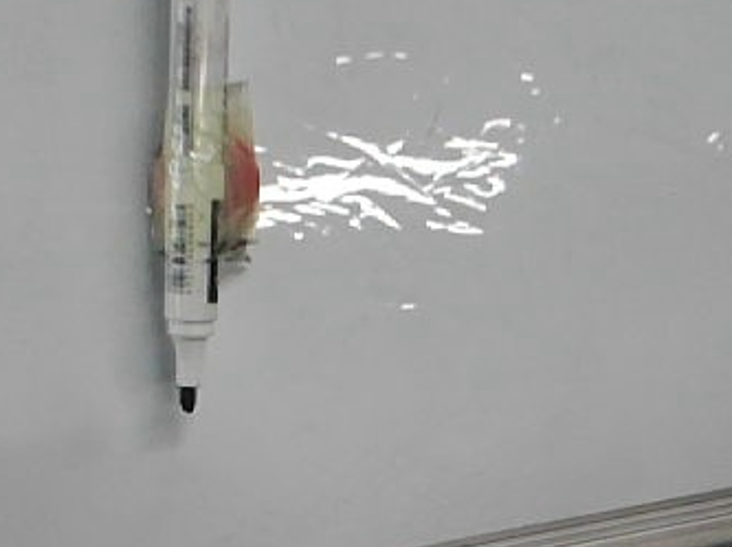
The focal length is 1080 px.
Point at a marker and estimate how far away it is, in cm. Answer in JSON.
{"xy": [194, 124], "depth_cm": 29.0}
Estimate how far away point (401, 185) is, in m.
0.317
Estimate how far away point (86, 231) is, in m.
0.304
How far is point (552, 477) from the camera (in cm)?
33.7
